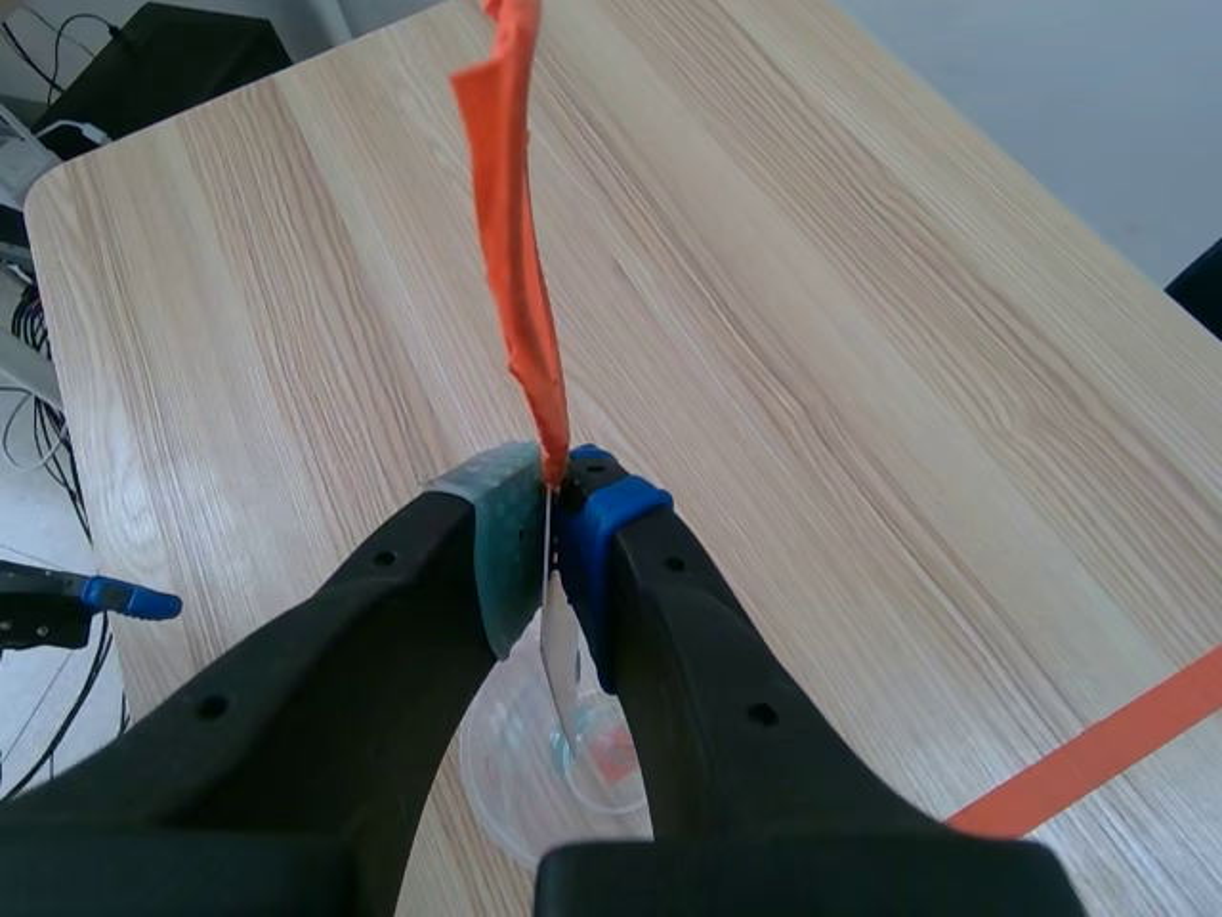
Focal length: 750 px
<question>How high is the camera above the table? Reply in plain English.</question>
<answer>The lens's height over the table is 14.7 in.</answer>
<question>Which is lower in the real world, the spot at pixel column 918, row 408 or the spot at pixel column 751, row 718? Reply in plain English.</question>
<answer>Of the spot at pixel column 918, row 408 and the spot at pixel column 751, row 718, the spot at pixel column 918, row 408 is lower.</answer>
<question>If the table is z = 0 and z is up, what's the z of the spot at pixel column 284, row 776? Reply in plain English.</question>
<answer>Measured up from the table, the spot at pixel column 284, row 776 is at 12.0 in.</answer>
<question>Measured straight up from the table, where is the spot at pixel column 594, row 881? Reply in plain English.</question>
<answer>Measured up from the table, the spot at pixel column 594, row 881 is at 12.7 in.</answer>
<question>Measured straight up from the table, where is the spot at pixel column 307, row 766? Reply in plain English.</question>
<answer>The spot at pixel column 307, row 766 is 11.9 in above the table.</answer>
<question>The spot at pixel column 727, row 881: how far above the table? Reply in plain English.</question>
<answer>The spot at pixel column 727, row 881 is 12.7 in above the table.</answer>
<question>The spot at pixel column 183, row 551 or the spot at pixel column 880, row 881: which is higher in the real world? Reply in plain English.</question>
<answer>Of the spot at pixel column 183, row 551 and the spot at pixel column 880, row 881, the spot at pixel column 880, row 881 is higher.</answer>
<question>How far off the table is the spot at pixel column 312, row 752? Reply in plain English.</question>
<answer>Relative to the table, the height of the spot at pixel column 312, row 752 is 11.9 in.</answer>
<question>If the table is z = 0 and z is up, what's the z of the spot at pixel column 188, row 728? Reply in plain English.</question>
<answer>Measured up from the table, the spot at pixel column 188, row 728 is at 12.3 in.</answer>
